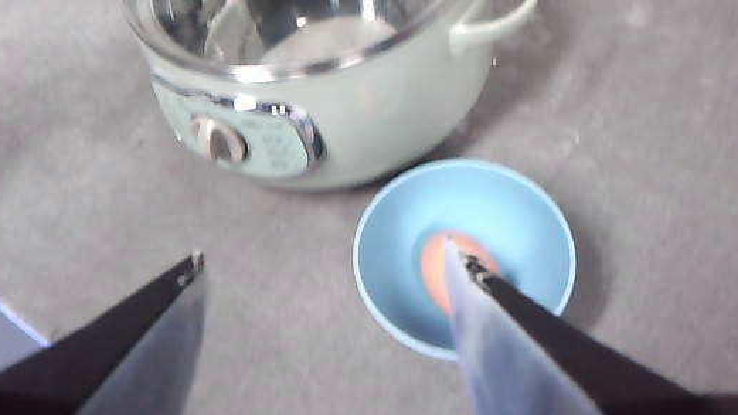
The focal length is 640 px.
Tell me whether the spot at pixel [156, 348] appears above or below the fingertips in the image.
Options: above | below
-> below
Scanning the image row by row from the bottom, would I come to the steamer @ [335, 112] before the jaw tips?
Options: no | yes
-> no
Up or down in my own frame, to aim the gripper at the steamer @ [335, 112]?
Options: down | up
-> down
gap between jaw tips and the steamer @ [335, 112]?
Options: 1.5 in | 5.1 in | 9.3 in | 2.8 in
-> 9.3 in
